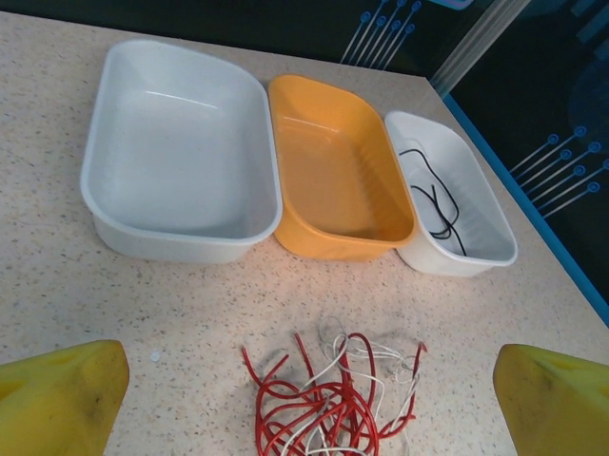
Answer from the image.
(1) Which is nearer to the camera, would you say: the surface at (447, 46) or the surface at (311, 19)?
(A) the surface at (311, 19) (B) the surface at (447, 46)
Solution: A
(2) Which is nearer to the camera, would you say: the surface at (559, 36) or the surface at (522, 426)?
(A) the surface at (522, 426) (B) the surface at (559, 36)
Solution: A
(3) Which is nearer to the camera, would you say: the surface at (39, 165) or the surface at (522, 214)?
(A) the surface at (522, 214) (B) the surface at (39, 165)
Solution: B
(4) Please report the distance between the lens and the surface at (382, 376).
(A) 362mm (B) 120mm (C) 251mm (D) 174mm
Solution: A
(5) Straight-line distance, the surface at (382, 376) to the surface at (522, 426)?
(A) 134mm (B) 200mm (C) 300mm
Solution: C
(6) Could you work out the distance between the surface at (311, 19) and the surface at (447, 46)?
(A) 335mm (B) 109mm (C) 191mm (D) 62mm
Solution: A
